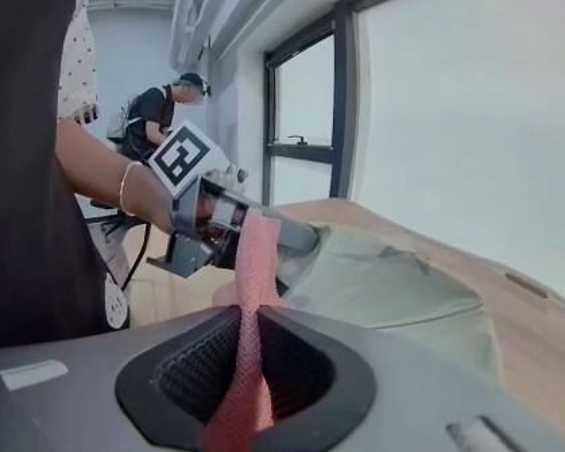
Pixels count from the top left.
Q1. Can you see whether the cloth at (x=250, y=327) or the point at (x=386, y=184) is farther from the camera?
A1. the point at (x=386, y=184)

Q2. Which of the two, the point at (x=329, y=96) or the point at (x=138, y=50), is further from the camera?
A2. the point at (x=138, y=50)

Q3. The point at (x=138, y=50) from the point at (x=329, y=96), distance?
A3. 92.8 in

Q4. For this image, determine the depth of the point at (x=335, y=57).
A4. 36.7 in

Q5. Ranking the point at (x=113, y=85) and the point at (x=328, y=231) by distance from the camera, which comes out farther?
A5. the point at (x=113, y=85)

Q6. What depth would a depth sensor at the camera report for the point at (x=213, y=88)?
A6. 75.3 in

